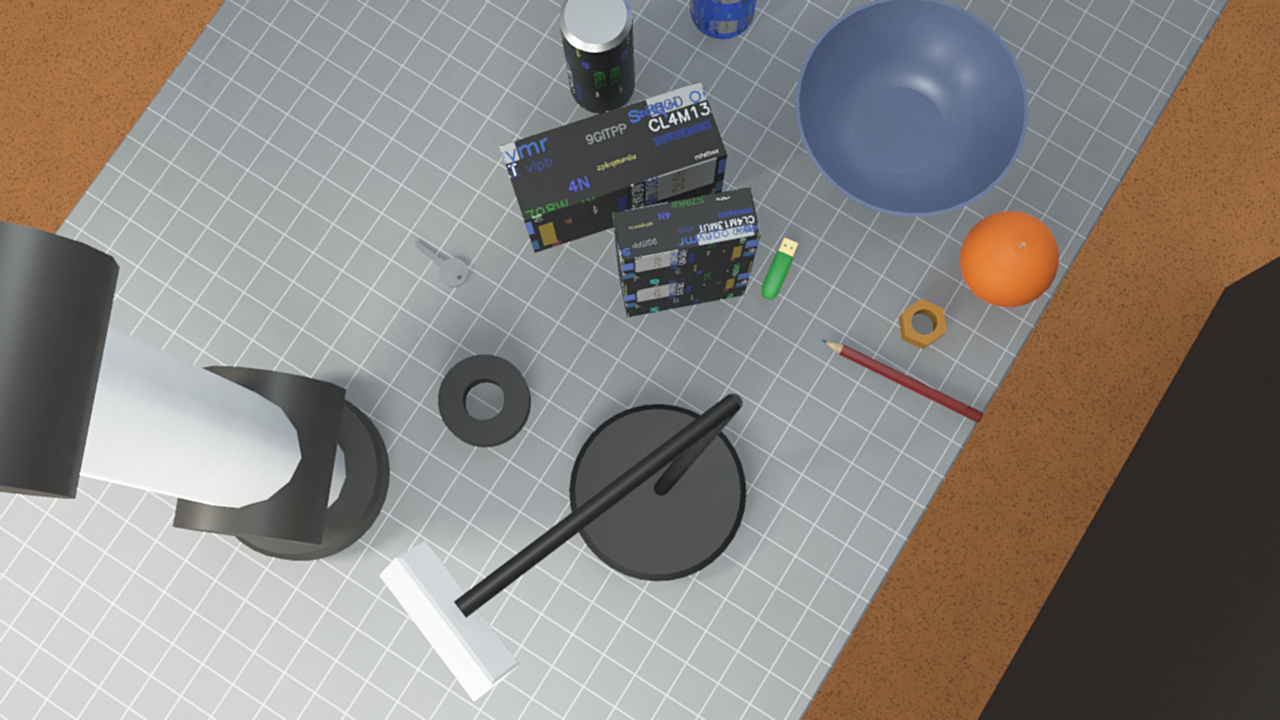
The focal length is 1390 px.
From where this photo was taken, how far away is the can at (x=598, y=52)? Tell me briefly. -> Roughly 1.002 meters from the viewpoint.
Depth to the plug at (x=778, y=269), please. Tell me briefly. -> I'd say 1.093 meters.
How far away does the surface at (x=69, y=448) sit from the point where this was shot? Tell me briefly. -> Maybe 0.604 meters.
